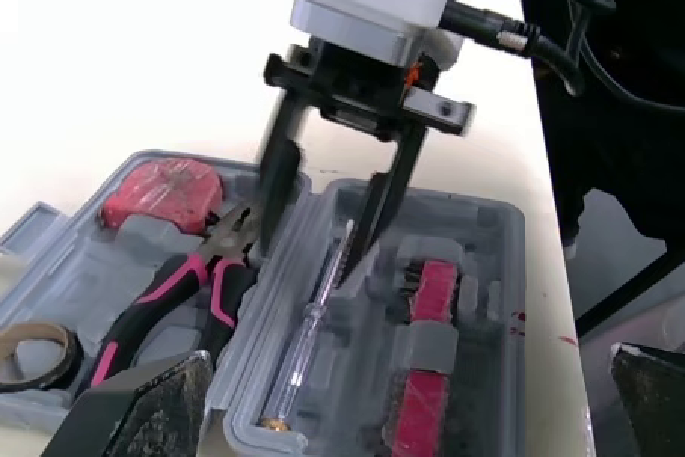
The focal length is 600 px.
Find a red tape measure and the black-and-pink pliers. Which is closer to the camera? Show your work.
Red tape measure: pixel (162, 195), depth ~ 33.4 cm
Black-and-pink pliers: pixel (168, 309), depth ~ 28.0 cm
Comparison: 28.0 < 33.4
Closer to the camera: black-and-pink pliers
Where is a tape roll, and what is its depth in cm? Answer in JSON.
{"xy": [26, 355], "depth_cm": 25.4}
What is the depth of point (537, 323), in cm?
30.8
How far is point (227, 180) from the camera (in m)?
0.358
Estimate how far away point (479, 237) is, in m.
0.345
